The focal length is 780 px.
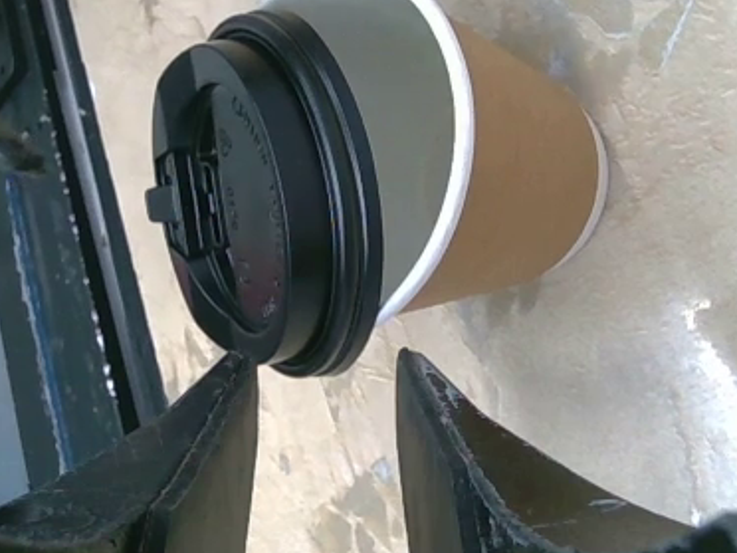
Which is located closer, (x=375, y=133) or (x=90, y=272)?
(x=375, y=133)

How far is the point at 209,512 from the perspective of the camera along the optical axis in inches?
3.68

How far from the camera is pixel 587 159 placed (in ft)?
0.706

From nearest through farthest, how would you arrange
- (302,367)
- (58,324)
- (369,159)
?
(369,159) → (302,367) → (58,324)

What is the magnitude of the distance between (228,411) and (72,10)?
1.346 feet

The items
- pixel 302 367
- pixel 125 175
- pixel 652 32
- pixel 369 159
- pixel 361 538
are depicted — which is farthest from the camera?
pixel 125 175

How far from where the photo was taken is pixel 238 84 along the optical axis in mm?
162

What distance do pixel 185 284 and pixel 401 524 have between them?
13.1 centimetres

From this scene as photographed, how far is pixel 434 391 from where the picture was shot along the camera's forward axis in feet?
0.386

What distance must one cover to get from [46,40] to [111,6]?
81 millimetres

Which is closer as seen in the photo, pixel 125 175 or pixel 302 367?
pixel 302 367

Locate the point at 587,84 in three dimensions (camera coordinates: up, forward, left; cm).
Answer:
(5.7, 23.4, -6.5)

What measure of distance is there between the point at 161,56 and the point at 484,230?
0.267m

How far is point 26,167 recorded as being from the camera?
15.6 cm

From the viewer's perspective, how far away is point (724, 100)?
0.209 metres

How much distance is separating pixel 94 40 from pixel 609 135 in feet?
1.034

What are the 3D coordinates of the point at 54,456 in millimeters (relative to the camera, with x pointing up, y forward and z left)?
(-105, 446, 184)

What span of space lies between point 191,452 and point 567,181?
0.140 meters

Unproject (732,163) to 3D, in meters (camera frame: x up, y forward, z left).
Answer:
(0.030, 0.207, -0.095)

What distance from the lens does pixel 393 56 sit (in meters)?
0.159

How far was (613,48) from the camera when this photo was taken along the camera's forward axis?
229 millimetres

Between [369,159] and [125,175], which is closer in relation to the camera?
[369,159]

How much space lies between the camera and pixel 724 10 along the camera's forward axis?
0.683 ft
